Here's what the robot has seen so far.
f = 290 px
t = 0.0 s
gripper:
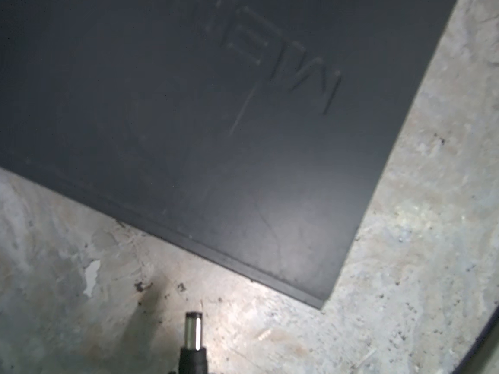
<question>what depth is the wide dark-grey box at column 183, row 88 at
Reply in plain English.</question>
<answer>The wide dark-grey box at column 183, row 88 sits 7.2 centimeters from the camera.</answer>
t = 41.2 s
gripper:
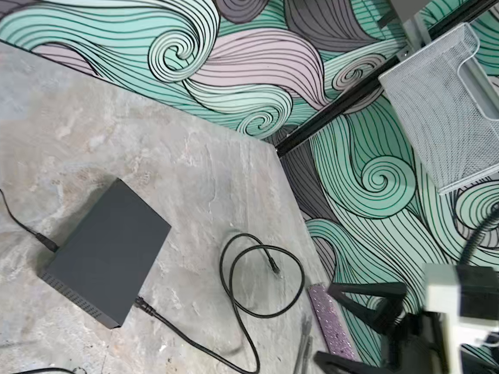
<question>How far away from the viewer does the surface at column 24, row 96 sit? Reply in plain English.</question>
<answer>In this image, the depth of the surface at column 24, row 96 is roughly 35.3 centimeters.</answer>
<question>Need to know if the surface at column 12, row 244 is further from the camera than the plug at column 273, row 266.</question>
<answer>no</answer>
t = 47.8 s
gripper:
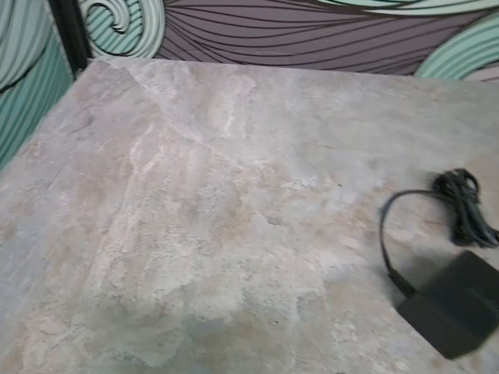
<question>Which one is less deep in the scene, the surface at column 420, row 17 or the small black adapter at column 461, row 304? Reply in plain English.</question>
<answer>Between the surface at column 420, row 17 and the small black adapter at column 461, row 304, the one closer to the camera is the small black adapter at column 461, row 304.</answer>
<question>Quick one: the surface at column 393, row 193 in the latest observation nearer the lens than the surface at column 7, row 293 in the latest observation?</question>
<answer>no</answer>
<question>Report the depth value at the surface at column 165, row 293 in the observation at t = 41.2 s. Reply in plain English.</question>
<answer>The z-distance from the camera to the surface at column 165, row 293 in the observation at t = 41.2 s is 38.1 centimeters.</answer>
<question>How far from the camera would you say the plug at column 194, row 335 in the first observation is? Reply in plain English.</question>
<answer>The distance between the lens and the plug at column 194, row 335 in the first observation is 7.6 centimeters.</answer>
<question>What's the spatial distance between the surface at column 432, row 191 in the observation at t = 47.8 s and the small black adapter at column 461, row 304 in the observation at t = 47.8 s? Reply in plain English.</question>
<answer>distance from the surface at column 432, row 191 in the observation at t = 47.8 s to the small black adapter at column 461, row 304 in the observation at t = 47.8 s is roughly 11.4 centimeters</answer>
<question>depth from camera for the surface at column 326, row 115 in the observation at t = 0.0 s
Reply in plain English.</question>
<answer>Seen from the camera, the surface at column 326, row 115 in the observation at t = 0.0 s lies at a depth of 8.9 centimeters.</answer>
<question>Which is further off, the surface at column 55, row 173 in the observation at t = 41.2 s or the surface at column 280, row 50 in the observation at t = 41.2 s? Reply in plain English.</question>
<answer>Out of the surface at column 55, row 173 in the observation at t = 41.2 s and the surface at column 280, row 50 in the observation at t = 41.2 s, the one further from the camera is the surface at column 280, row 50 in the observation at t = 41.2 s.</answer>
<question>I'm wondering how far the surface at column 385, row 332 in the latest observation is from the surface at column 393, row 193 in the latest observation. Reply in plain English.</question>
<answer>The surface at column 393, row 193 in the latest observation and the surface at column 385, row 332 in the latest observation sit about 11.7 centimeters from each other.</answer>
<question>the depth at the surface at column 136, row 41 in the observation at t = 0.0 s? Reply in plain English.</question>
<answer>The surface at column 136, row 41 in the observation at t = 0.0 s has a depth from the camera of 6.7 centimeters.</answer>
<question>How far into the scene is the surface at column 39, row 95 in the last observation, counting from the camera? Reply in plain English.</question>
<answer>The scene depth at the surface at column 39, row 95 in the last observation is 35.0 centimeters.</answer>
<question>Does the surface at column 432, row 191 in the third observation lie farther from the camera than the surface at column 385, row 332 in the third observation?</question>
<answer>yes</answer>
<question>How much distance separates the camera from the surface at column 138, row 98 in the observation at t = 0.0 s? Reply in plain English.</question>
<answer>The surface at column 138, row 98 in the observation at t = 0.0 s lies at roughly 6.8 centimeters from the camera.</answer>
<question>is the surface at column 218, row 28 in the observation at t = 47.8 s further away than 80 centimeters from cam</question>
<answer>no</answer>
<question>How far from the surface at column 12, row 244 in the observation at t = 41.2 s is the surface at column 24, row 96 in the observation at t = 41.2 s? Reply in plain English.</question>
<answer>The segment joining the surface at column 24, row 96 in the observation at t = 41.2 s and the surface at column 12, row 244 in the observation at t = 41.2 s has a length of 20.3 centimeters.</answer>
